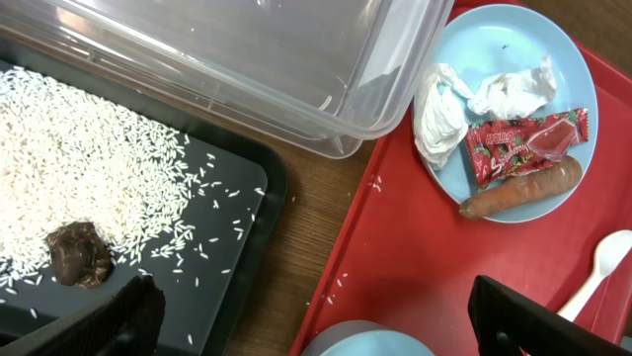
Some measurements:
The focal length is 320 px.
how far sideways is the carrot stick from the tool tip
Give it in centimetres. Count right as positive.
+16.5
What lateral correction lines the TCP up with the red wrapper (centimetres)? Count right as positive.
+17.1
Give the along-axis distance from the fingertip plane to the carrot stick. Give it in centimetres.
15.3
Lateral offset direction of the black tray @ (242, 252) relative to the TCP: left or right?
left
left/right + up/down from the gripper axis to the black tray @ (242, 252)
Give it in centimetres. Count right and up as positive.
[-5.5, -8.3]
